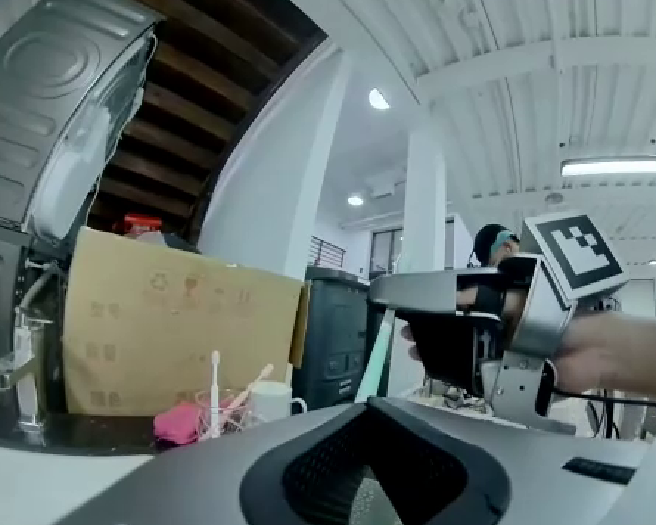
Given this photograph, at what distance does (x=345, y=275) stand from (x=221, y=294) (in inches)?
28.64

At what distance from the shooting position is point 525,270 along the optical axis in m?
0.10

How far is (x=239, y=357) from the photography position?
0.48 metres

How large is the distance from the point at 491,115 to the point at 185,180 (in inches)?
100.66

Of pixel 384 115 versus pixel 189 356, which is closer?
pixel 189 356

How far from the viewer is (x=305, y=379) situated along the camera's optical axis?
0.96m

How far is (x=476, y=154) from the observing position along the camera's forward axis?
73.52 inches

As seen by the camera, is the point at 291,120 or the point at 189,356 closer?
the point at 189,356

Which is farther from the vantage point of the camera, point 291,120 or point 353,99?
point 353,99

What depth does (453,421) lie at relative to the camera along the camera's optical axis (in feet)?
0.20

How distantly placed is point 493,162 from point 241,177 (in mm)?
2409

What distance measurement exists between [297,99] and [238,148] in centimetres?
92.7

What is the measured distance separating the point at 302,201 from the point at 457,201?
2.29 meters

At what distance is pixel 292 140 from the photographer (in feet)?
3.61

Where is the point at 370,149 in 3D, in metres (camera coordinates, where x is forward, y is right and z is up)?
(3.835, 0.715, 2.074)

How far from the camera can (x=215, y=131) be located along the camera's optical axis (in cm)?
145.5

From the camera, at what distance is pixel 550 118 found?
3.730 feet

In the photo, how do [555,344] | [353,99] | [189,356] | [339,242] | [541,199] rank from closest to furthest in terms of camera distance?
[555,344] → [189,356] → [541,199] → [353,99] → [339,242]

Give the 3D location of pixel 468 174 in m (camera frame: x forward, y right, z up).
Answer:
(2.200, 1.572, 1.071)

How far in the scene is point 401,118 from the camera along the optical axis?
1.50 meters

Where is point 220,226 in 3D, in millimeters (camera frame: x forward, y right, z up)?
(1608, -787, 270)

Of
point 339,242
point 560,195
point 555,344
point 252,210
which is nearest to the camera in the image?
point 555,344

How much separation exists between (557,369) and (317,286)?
99.6 cm
